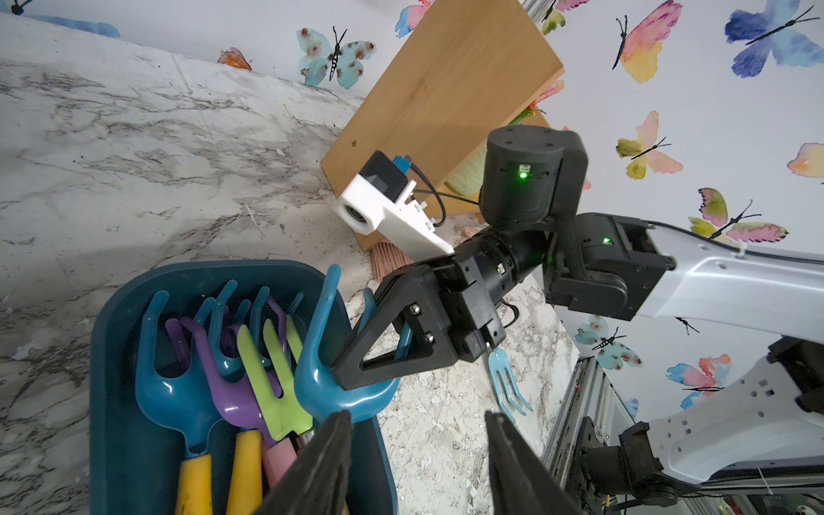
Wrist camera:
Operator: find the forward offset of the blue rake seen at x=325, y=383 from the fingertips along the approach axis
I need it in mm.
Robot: About 59 millimeters
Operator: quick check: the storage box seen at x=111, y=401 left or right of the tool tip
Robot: Left
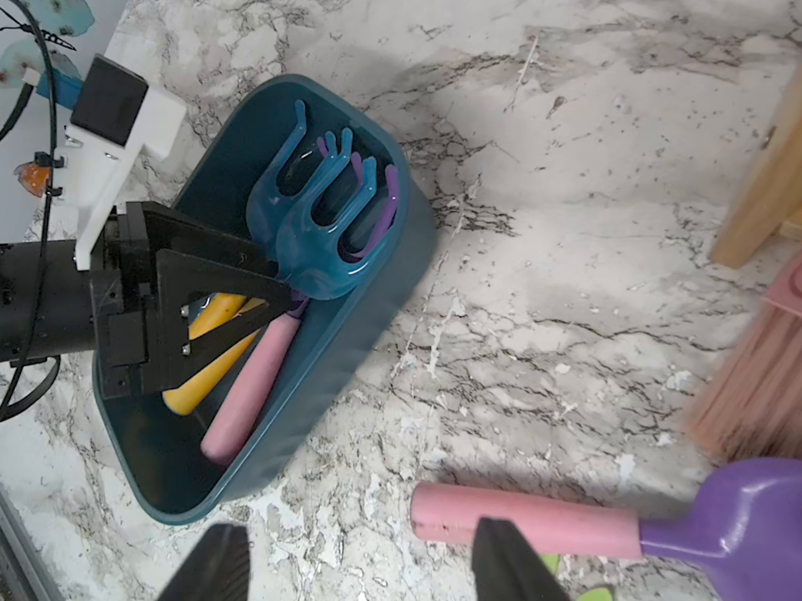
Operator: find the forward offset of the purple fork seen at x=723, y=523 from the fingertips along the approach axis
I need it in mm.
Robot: About 71 millimeters
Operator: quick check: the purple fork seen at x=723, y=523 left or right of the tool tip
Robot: Right
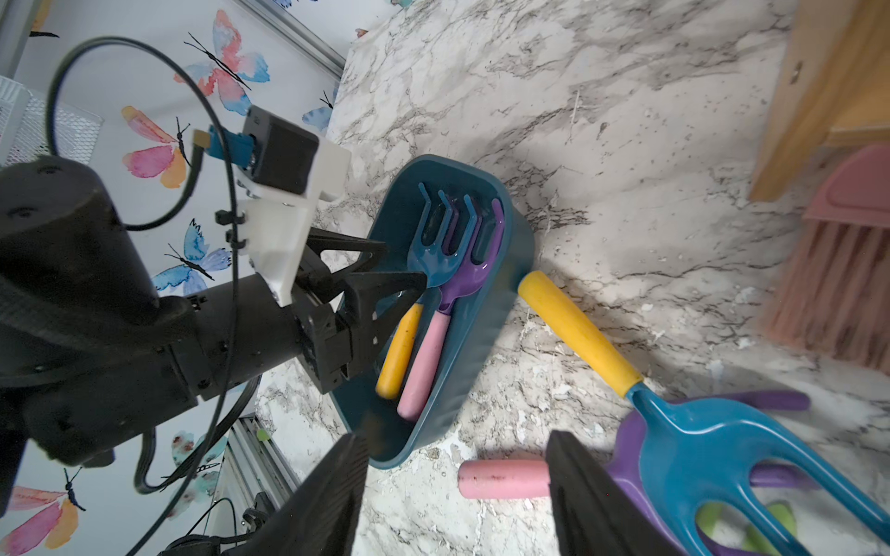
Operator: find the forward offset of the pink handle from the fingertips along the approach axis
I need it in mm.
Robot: About 80 millimeters
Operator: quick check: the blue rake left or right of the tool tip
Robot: Right
